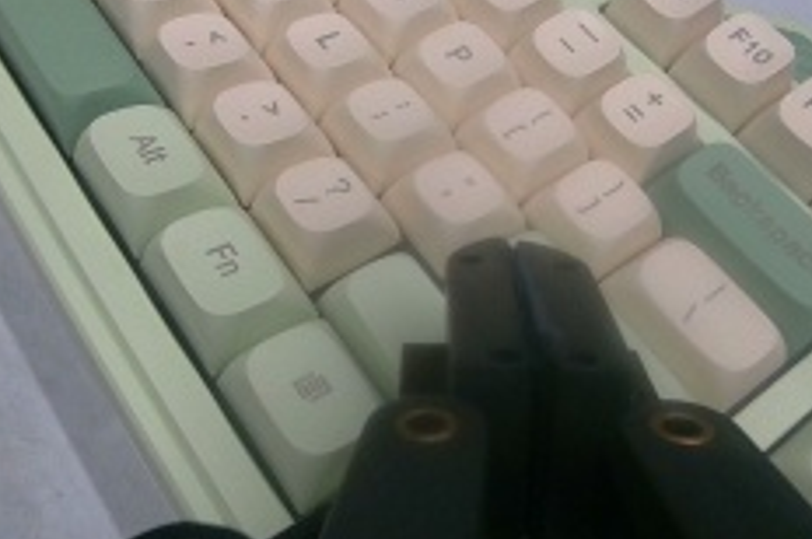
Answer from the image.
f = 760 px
Let me know the length of the large cream key.
Answer: 2.6 cm
distance camera the large cream key
Answer: 11.4 cm
